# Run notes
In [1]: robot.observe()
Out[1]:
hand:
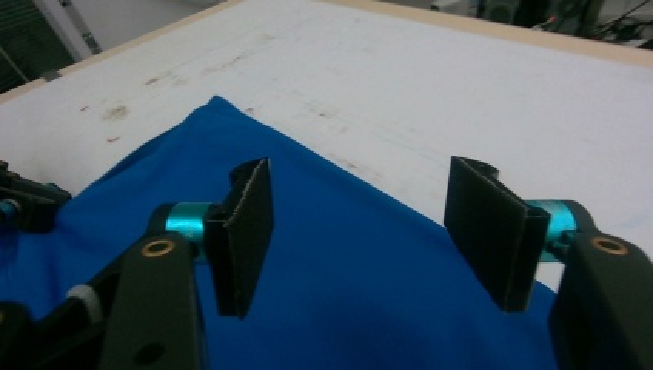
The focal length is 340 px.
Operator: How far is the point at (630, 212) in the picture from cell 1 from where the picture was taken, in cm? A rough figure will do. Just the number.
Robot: 19
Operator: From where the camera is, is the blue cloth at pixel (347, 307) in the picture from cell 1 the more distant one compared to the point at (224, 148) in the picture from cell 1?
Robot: No
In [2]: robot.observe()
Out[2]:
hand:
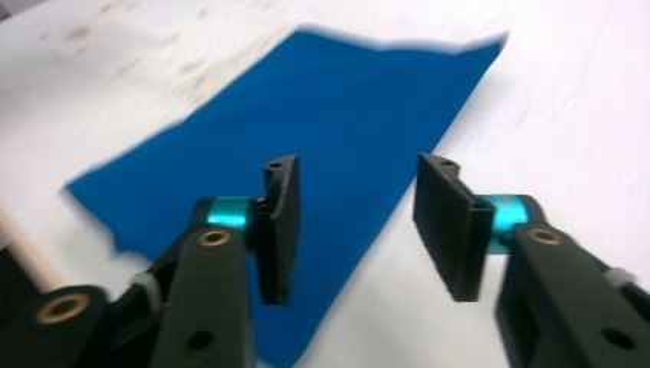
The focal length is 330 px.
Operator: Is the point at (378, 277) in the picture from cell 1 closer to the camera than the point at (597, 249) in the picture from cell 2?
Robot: No
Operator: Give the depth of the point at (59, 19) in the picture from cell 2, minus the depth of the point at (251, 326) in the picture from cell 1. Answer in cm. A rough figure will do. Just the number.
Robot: 26
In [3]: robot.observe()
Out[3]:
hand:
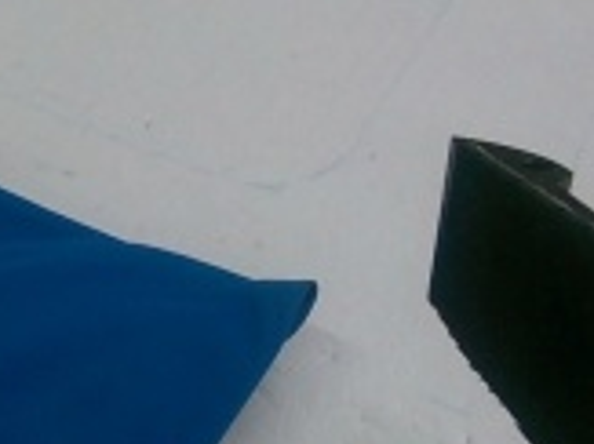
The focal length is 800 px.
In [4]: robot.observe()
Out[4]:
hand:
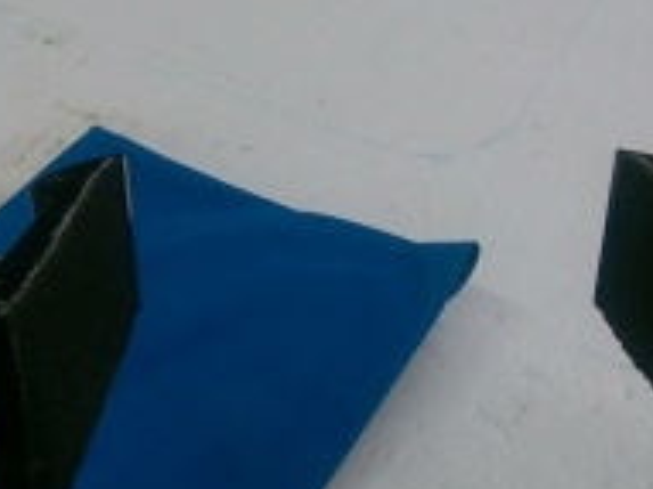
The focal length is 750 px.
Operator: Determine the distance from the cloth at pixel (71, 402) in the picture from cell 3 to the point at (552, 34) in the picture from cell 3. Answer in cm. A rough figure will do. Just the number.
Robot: 26
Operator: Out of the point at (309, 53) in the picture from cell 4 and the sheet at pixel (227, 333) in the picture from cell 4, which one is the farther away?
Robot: point at (309, 53) in the picture from cell 4
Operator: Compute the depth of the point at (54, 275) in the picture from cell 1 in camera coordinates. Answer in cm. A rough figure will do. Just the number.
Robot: 21
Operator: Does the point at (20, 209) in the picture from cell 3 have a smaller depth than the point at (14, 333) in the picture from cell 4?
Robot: No
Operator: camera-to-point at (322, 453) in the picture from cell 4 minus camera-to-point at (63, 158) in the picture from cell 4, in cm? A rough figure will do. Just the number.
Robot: -9
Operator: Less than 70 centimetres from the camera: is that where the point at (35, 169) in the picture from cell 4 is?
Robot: Yes
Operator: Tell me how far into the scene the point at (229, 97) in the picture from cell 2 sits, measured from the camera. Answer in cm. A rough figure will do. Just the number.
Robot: 26
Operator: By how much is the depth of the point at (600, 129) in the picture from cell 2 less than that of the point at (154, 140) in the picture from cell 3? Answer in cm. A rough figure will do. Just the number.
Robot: 12
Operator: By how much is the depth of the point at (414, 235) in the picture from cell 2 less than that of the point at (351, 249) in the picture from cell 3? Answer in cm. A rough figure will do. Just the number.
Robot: 11
